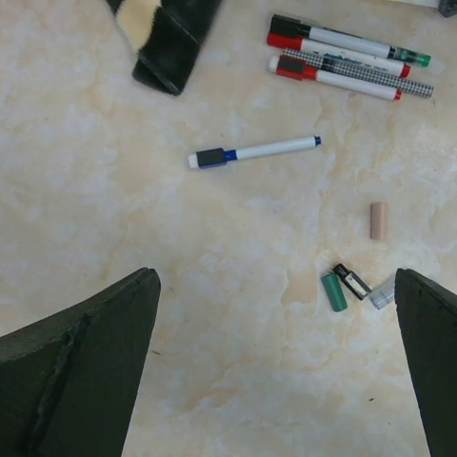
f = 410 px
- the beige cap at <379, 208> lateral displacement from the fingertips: Right by 8.4 centimetres.
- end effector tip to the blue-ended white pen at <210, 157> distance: 21.4 centimetres.
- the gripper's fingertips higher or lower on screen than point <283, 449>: Higher.
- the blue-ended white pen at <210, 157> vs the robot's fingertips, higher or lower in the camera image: Higher.
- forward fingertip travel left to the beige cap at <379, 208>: 14.6 centimetres.
